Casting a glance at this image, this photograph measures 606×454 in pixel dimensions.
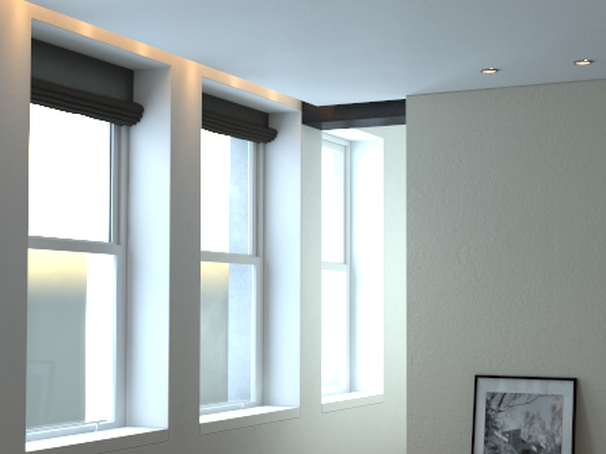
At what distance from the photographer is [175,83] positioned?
7772mm

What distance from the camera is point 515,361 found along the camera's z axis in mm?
8370

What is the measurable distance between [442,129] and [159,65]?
2186 millimetres

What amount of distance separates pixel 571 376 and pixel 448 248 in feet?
4.02

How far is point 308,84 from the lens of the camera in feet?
27.5

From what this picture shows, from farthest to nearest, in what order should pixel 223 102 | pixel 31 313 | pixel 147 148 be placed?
pixel 223 102
pixel 147 148
pixel 31 313

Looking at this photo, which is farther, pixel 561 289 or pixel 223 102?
pixel 223 102

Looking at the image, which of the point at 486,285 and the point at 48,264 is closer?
the point at 48,264

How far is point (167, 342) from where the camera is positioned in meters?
7.61

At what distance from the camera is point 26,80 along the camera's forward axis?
637cm

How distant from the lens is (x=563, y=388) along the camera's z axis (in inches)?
322

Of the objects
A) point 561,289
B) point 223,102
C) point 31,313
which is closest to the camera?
point 31,313

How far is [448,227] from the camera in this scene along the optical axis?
863 cm

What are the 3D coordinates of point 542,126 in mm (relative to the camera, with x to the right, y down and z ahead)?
(1642, -688, 8391)

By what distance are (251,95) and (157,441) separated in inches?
107

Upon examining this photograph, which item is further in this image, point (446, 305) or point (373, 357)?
point (373, 357)

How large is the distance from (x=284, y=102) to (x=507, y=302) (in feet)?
7.53

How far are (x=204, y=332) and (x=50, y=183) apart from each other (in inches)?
79.5

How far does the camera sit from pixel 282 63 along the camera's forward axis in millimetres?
7648

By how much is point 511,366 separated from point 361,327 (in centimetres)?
285

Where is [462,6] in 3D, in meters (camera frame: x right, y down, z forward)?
(0.82, -1.13, 6.25)

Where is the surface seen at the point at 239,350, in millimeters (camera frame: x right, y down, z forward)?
(-488, 944, 9166)

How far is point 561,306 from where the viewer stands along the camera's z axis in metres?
8.26
